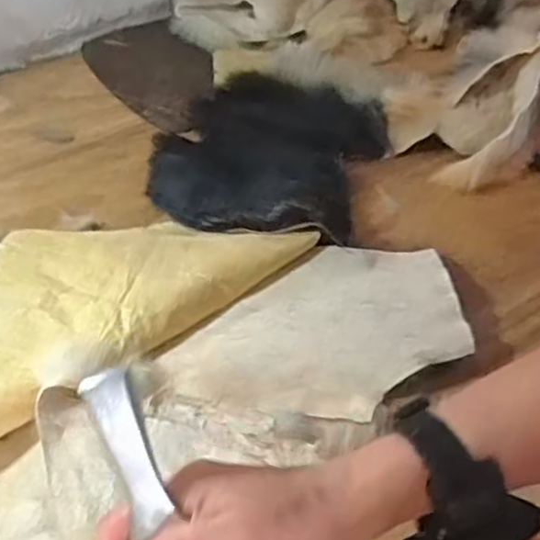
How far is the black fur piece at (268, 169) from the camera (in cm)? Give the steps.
Edges: (151, 153), (387, 153)
True size ≈ 22.5 cm
Size in the image = 387 - 151 = 236 px
Focal length ≈ 720 px
Distance from the camera = focal length · true size / size in the image = 720 · 22.5 / 236 = 68.6 cm
